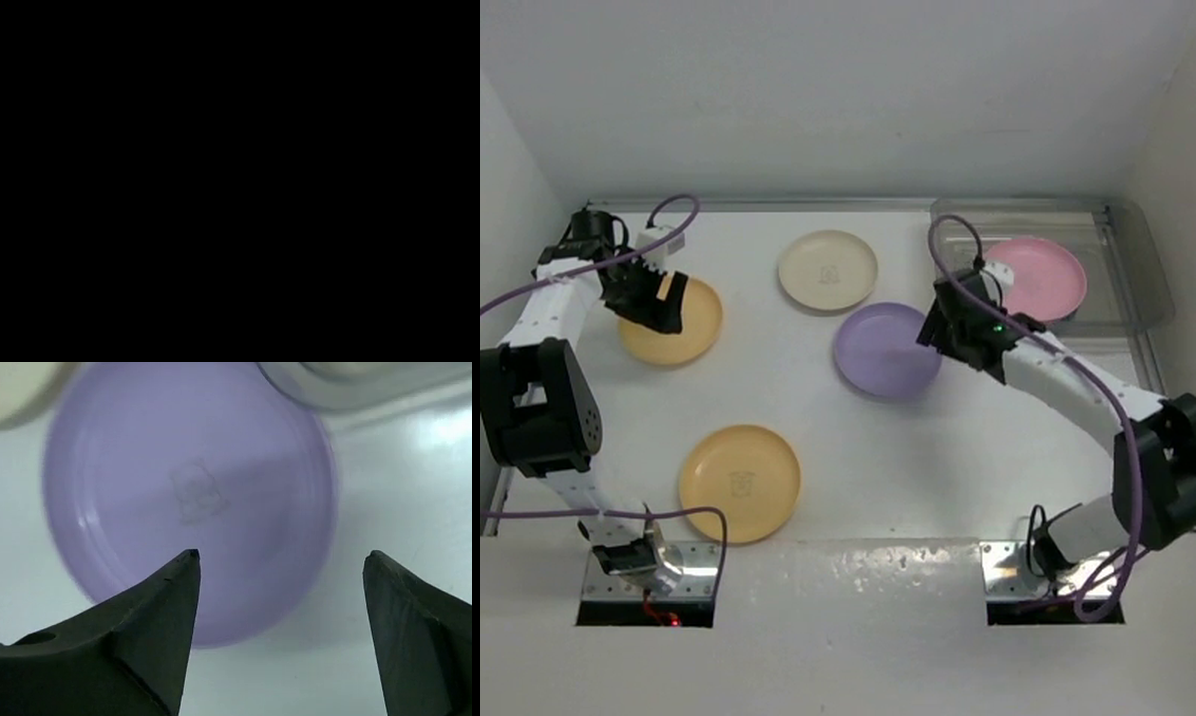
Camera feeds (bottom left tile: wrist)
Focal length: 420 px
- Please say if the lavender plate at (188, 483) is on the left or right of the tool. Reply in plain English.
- The lavender plate at (188, 483)? left.
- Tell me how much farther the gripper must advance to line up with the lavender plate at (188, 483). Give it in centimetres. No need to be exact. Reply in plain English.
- 11 centimetres in the pointing direction.
